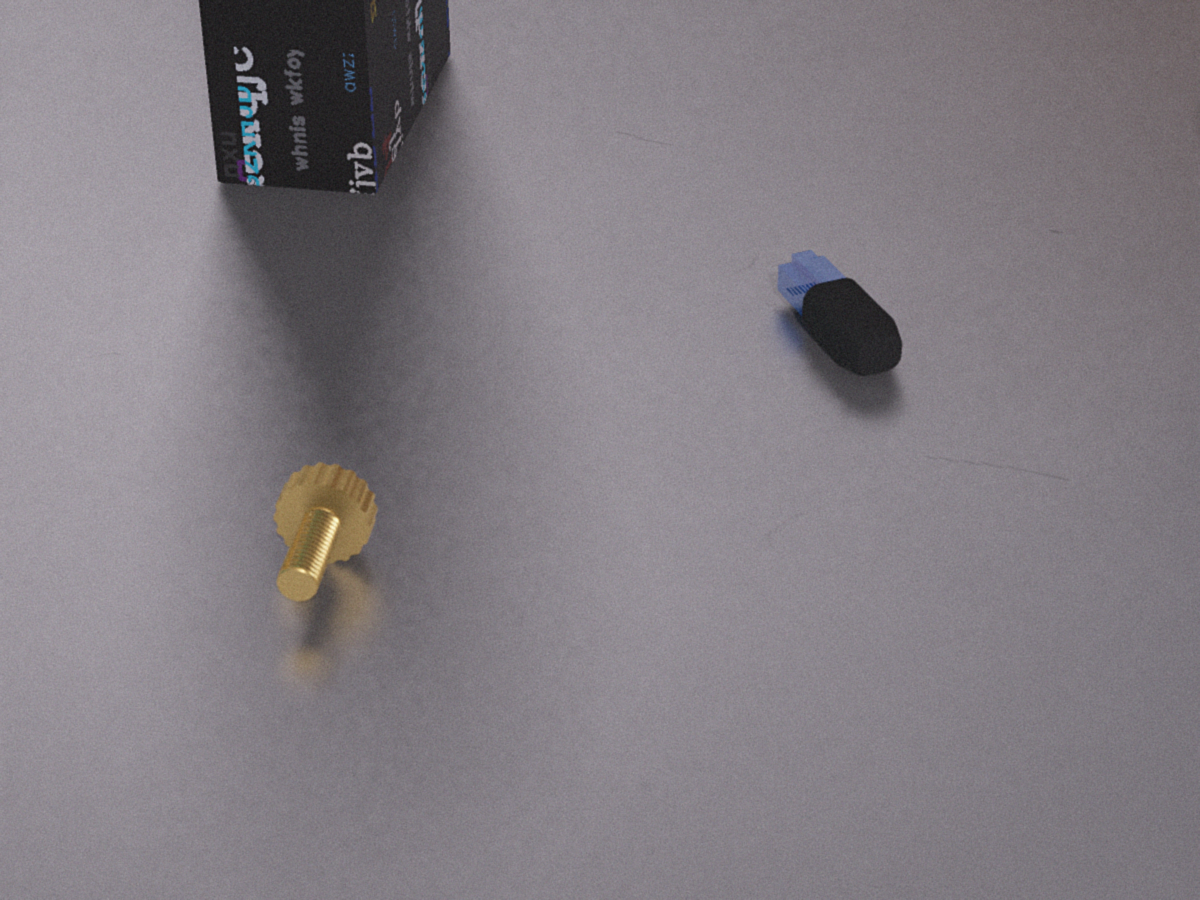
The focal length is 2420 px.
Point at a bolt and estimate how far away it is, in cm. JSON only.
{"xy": [320, 524], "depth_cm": 46.6}
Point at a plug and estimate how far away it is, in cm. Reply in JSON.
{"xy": [840, 314], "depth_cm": 53.4}
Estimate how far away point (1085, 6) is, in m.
0.702
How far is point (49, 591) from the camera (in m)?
0.470
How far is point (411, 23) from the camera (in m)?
0.627
